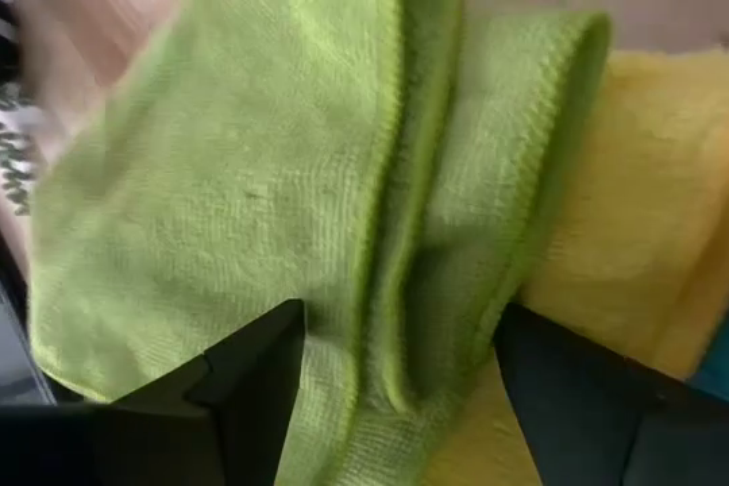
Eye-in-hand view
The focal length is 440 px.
[request] From which side should air be blown at the yellow towel at (683,176) to move it away from the photo's middle, left or right?
[reply] left
[request] If something struck the yellow towel at (683,176) on its left as seen in the photo, would the yellow towel at (683,176) move toward the edge or the middle of the frame?
[reply] the edge
